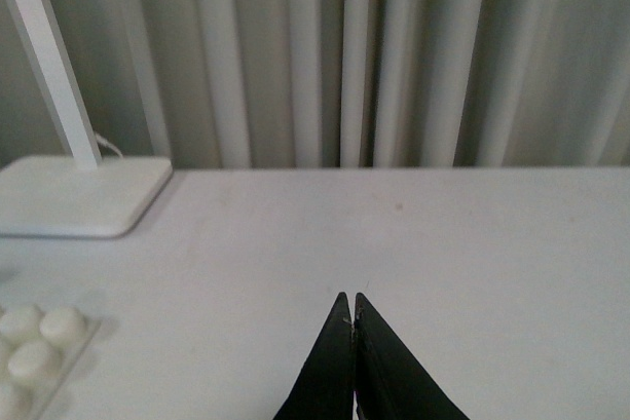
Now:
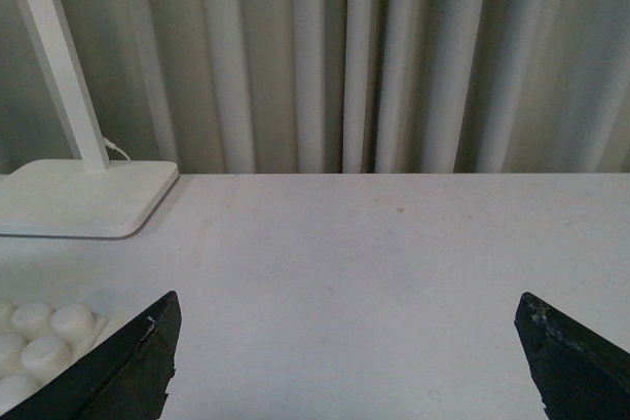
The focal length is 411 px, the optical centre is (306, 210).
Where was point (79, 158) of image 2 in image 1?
[70, 155]
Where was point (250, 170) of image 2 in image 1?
[246, 165]
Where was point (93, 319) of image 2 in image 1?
[84, 324]
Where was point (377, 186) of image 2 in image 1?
[375, 181]
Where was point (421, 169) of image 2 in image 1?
[421, 162]
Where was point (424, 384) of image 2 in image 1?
hidden
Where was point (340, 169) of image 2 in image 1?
[338, 162]
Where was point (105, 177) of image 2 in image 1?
[96, 174]
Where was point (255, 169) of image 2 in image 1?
[251, 164]
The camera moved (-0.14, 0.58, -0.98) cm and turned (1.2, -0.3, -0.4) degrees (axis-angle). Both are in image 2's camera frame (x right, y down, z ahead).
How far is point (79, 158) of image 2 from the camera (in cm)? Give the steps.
In image 1: (70, 155)
Lens distortion: small
Without the rotation = (70, 155) rotated by (-1.2, 0.3, 0.4) degrees = (74, 162)
Parallax in x = 74 - 79 = -5 px, too small to triangulate
Depth ≈ 57.4 cm
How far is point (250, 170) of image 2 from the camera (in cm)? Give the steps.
In image 1: (246, 165)
Lens distortion: small
Without the rotation = (246, 165) rotated by (-1.2, 0.3, 0.4) degrees = (249, 173)
Parallax in y = 173 - 170 = 3 px, too small to triangulate
Depth ≈ 59.3 cm
